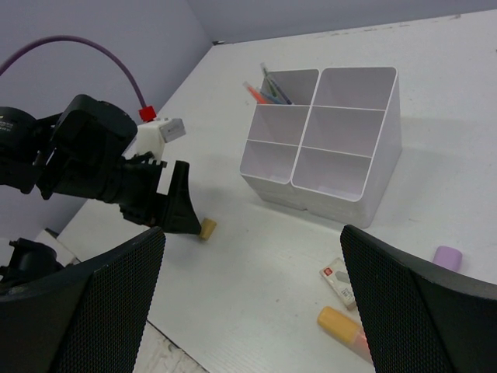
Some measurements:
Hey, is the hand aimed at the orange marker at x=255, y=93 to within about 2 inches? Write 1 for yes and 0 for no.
0
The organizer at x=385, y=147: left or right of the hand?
Right, as far as I can tell.
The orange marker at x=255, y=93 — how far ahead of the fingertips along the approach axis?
Estimated 31.2 centimeters.
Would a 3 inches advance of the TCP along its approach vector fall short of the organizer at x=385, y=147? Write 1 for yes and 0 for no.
1
